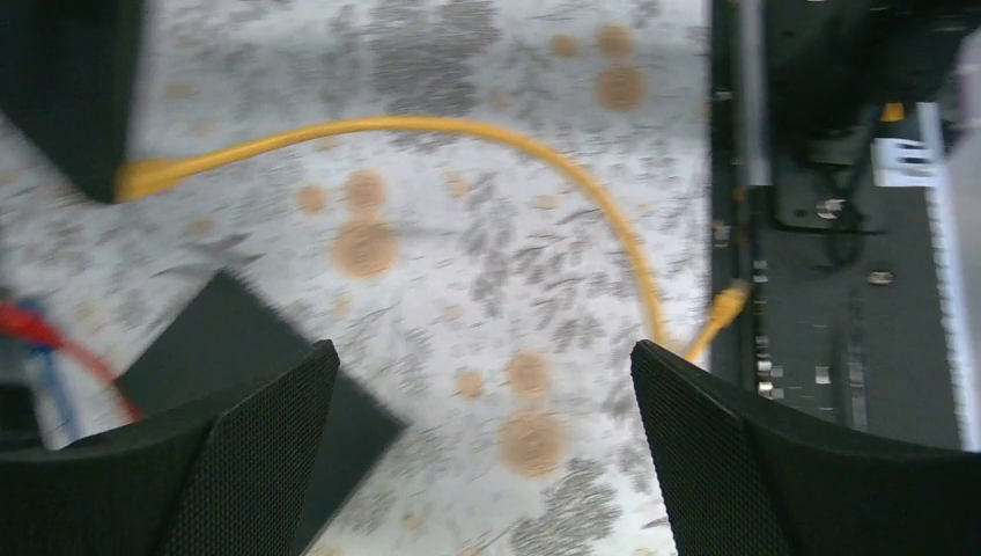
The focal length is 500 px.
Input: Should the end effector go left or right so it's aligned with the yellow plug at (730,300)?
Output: right
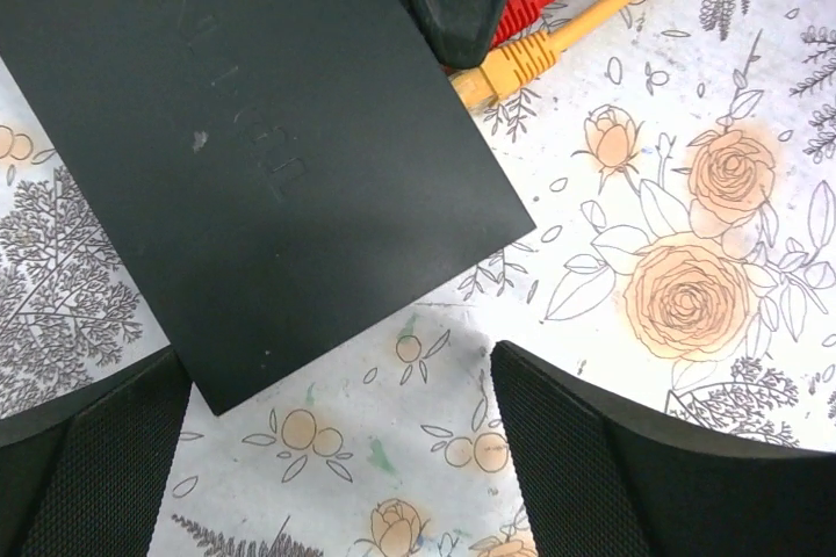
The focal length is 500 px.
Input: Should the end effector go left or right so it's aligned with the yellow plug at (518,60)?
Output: right
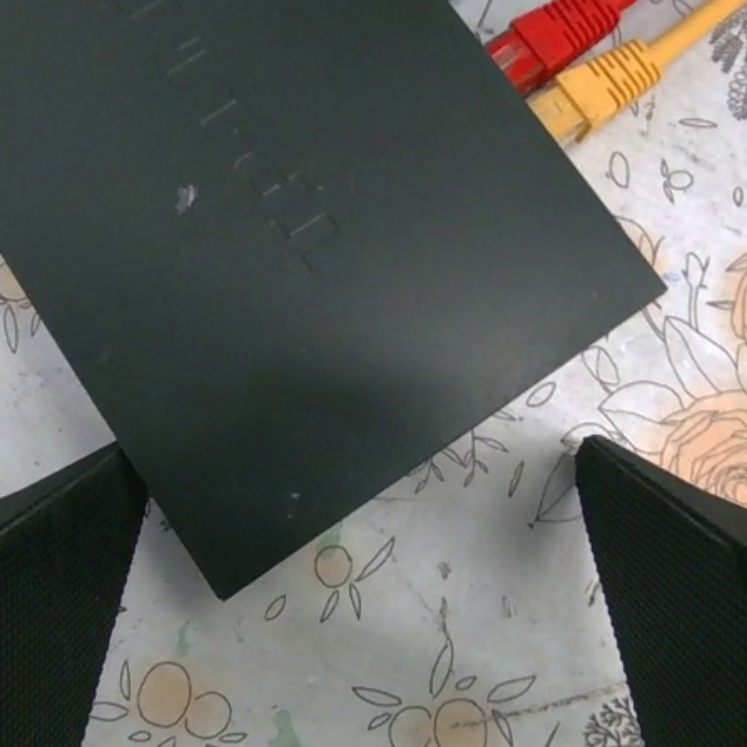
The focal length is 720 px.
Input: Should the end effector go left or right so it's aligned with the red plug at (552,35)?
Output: right
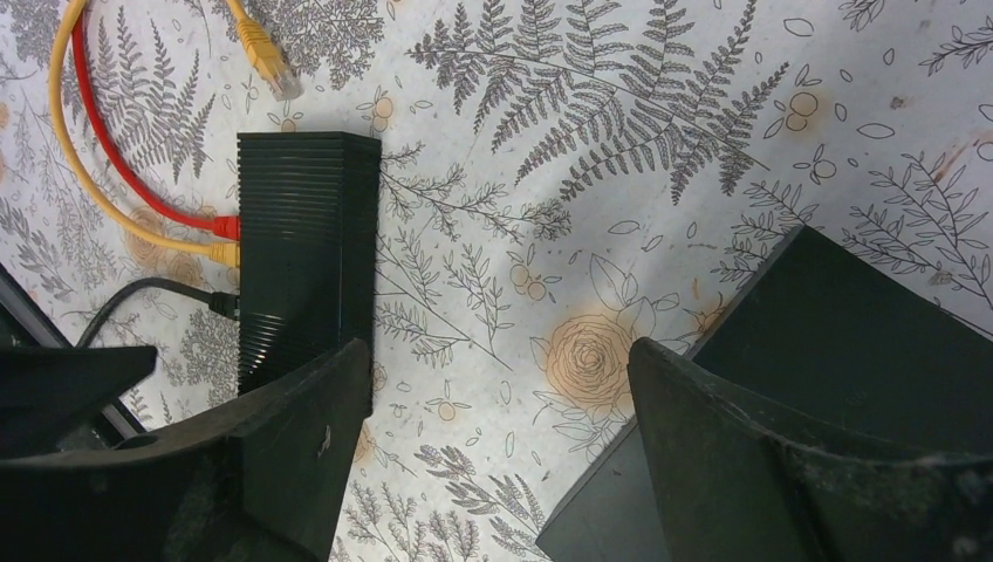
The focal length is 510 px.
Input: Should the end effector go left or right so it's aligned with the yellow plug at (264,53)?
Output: left
